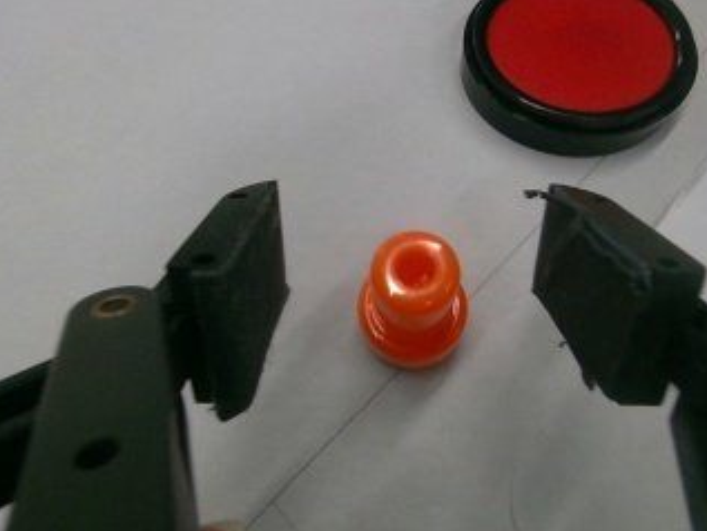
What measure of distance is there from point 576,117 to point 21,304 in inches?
6.33

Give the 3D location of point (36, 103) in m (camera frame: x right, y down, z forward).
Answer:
(-0.105, -0.054, 0.164)

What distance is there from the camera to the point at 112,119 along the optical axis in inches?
6.25

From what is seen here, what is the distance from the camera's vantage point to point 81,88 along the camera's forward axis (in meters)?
0.17

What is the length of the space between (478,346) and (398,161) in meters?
0.06

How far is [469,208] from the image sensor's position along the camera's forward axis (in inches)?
5.30

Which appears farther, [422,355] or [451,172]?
[451,172]

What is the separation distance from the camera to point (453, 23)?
6.46 inches

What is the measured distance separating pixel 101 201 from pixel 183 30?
7.1cm

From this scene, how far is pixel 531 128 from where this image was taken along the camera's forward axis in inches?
5.26

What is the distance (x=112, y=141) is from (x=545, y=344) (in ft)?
0.47

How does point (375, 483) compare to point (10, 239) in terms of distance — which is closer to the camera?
point (375, 483)

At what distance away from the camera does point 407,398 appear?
11.6 centimetres

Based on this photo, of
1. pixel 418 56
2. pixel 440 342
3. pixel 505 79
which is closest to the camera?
pixel 440 342

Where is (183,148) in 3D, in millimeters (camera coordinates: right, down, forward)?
(-52, -36, 152)

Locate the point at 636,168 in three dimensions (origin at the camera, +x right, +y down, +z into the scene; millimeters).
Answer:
(82, -28, 135)

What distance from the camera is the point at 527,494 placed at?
0.347ft

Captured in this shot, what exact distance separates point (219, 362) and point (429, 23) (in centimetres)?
14.1

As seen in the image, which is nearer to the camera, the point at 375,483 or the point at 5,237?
the point at 375,483

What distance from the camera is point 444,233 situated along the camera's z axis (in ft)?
0.43

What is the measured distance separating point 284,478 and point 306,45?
0.14 m

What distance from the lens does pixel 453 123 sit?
14.7 centimetres

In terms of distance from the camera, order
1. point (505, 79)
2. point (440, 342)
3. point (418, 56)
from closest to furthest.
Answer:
1. point (440, 342)
2. point (505, 79)
3. point (418, 56)
